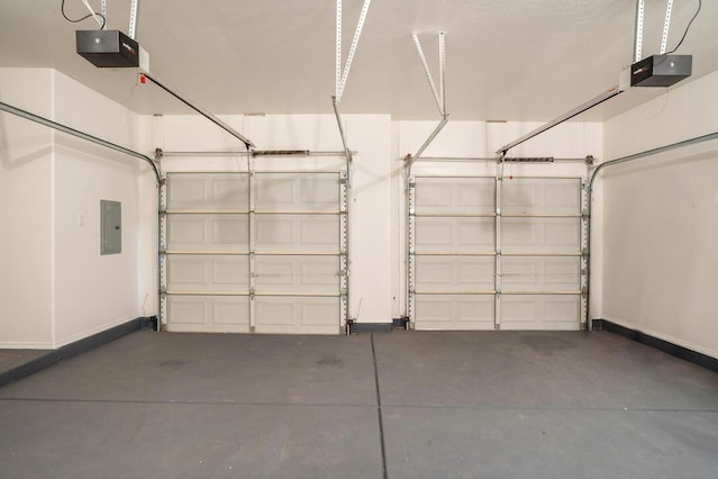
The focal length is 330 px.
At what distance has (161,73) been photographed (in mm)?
3422

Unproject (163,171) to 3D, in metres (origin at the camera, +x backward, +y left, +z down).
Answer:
(-4.67, 2.74, -0.95)

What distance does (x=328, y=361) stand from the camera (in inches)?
140

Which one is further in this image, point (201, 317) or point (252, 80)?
point (201, 317)

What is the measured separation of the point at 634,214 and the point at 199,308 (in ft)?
19.5

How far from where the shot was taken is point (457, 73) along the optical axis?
11.1 ft

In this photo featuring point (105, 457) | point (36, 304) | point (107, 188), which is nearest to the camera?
point (105, 457)

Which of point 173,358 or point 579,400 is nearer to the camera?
point 579,400

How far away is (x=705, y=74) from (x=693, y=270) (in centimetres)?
202

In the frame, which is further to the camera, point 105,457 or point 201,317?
point 201,317

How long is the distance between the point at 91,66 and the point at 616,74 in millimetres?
5291

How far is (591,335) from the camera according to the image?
449 centimetres

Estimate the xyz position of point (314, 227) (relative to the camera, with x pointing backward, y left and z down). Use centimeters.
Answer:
(-462, 62, -16)

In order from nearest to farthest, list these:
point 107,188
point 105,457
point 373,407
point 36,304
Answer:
1. point 105,457
2. point 373,407
3. point 36,304
4. point 107,188

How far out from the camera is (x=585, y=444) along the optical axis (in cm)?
217

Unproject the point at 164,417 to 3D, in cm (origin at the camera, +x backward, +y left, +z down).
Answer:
(-245, 143, 131)

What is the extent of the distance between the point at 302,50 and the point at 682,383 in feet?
15.0

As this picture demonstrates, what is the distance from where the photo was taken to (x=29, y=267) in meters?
3.34

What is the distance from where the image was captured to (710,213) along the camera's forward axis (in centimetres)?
338

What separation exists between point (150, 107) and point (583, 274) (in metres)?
6.38

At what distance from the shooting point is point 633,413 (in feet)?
8.32

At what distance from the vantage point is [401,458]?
6.65 ft

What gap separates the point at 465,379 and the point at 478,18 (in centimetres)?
306
